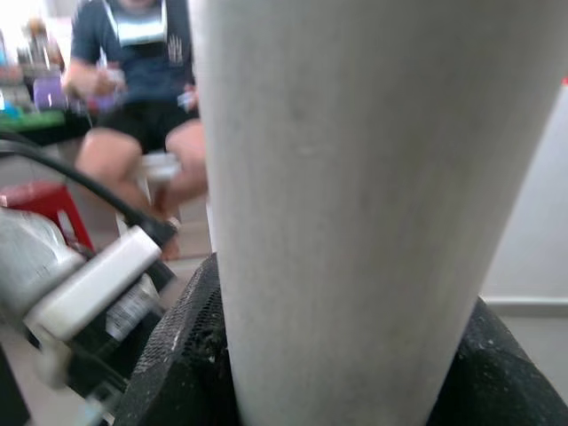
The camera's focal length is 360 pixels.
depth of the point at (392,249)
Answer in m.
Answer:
about 0.050 m
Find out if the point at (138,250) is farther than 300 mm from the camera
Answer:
no
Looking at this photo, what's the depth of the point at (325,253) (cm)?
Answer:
about 5.2 cm
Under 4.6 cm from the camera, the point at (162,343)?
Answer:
no
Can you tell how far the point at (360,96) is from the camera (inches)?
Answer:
about 1.6 in
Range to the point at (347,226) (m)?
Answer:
about 0.049 m
